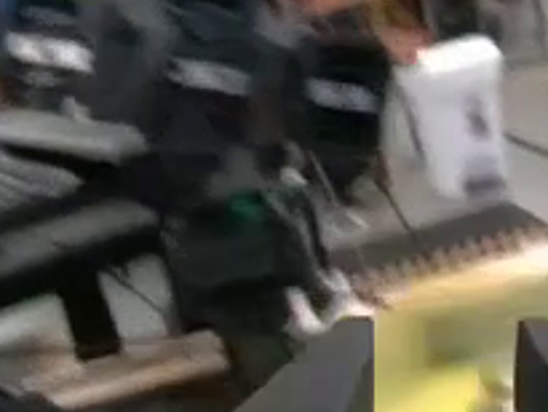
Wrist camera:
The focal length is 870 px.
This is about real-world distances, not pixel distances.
est. distance pixel [225, 199] to pixel [220, 121]: 145 mm.
est. distance pixel [9, 188] to pixel [338, 327]: 1061 mm.
est. distance pixel [477, 218] to pixel [527, 137]: 1171 mm.
sensor-to-pixel [511, 223] distance: 3279 mm.
measured depth of pixel [527, 137]: 4383 mm.
pixel [9, 188] depth: 1108 mm.
pixel [225, 199] depth estimate: 581 mm.
